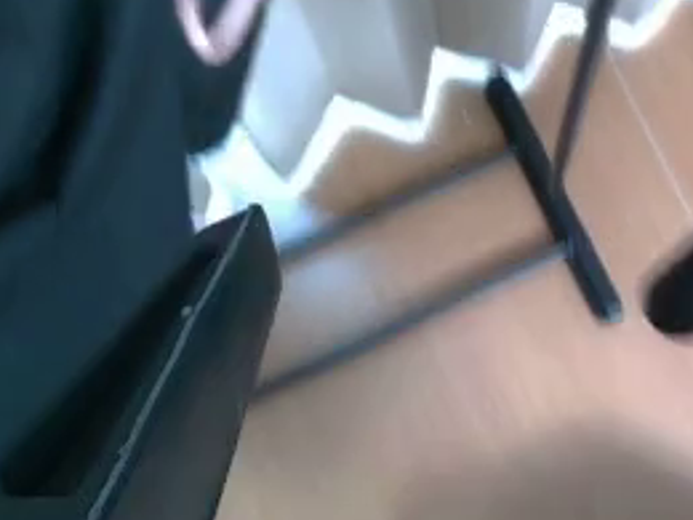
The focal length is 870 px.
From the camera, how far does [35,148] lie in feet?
1.427

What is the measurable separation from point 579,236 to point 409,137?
0.288m

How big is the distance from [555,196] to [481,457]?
0.373 metres

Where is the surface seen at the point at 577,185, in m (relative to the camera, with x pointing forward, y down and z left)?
(1.230, -0.110, -0.330)

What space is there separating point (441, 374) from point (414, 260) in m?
0.166

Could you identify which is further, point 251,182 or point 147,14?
point 251,182

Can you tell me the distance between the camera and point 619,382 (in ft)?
3.803

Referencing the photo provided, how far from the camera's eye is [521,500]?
3.758ft

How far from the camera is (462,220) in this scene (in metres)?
1.243

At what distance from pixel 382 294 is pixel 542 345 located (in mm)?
233

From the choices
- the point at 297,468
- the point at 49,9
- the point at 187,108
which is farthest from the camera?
the point at 297,468

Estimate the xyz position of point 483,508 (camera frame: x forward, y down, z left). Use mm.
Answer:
(1151, 329, -181)

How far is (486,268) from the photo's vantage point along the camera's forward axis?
4.007 ft

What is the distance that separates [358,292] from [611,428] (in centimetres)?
39.6

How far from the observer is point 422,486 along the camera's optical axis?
1169 millimetres

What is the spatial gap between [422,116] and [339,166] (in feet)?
0.459

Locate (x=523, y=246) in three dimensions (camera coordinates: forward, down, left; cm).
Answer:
(122.1, -2.0, -25.0)

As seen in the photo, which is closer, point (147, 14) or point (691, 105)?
point (147, 14)

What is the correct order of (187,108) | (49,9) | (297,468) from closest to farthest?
1. (49,9)
2. (187,108)
3. (297,468)

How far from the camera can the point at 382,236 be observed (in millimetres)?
1255

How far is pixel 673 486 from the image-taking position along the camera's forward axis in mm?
1118

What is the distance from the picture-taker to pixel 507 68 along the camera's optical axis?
123.5 cm
